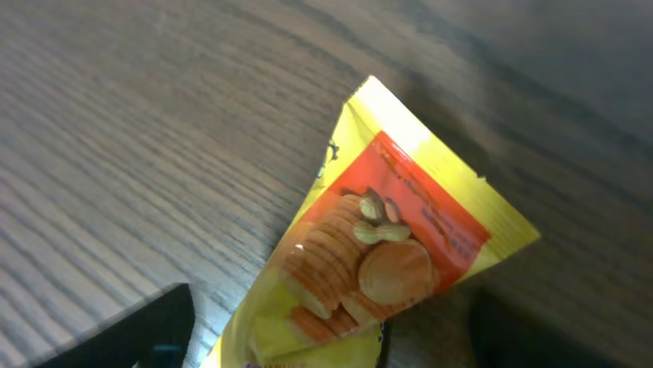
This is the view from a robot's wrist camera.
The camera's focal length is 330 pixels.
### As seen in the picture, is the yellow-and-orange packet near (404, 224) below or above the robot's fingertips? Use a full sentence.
In the picture, the yellow-and-orange packet near (404, 224) is above the robot's fingertips.

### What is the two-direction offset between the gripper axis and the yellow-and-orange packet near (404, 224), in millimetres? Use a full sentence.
The sideways and vertical offset from the gripper's axis to the yellow-and-orange packet near (404, 224) is 22 mm to the right and 22 mm up.

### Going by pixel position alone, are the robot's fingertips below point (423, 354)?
No.

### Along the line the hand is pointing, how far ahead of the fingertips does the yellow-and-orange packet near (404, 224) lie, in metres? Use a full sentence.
The fingertips would draw level with the yellow-and-orange packet near (404, 224) after a forward move of 0.006 m.

